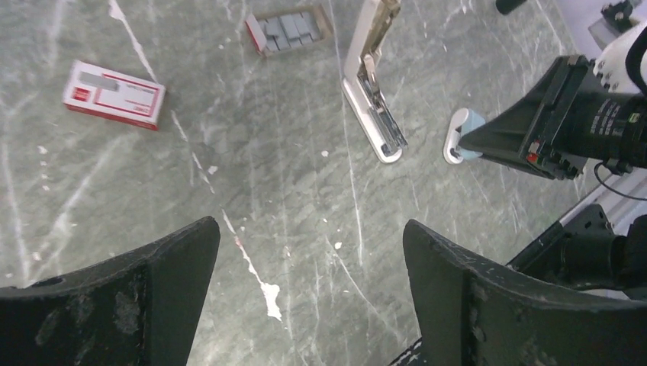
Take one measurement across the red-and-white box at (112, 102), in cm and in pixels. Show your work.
Actual span ≈ 3.9 cm
Endpoints: (108, 118), (121, 74)
Apparent span = √((121 − 108)² + (118 − 74)²) = 46 px
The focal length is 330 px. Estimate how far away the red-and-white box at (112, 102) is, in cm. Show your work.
Distance from the camera = focal length × actual span / apparent span = 330 × 3.9 / 46 = 28.0 cm
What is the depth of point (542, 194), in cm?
45.2
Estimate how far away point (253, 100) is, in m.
0.325
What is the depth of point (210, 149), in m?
0.304
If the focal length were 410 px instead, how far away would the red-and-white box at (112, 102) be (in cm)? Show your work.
Distance from the camera = focal length × actual span / apparent span = 410 × 3.9 / 46 = 34.8 cm
